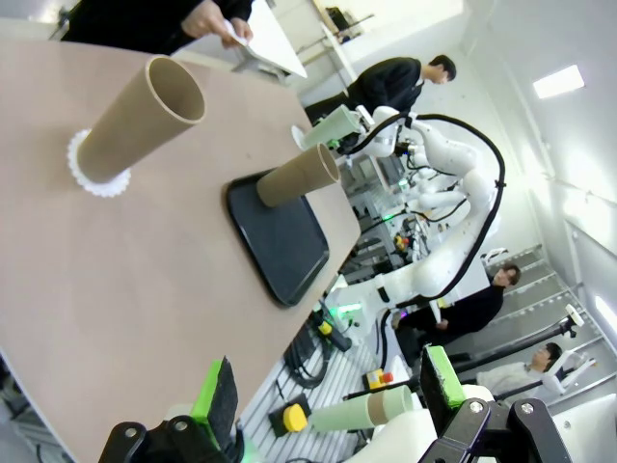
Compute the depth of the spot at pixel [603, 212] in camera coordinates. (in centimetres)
259.9
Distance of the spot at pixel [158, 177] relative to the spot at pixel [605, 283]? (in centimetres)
441.1
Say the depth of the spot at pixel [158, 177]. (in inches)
18.9
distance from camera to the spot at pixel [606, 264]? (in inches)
111.5
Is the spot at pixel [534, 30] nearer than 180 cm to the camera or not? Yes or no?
No
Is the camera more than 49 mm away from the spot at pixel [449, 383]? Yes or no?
Yes
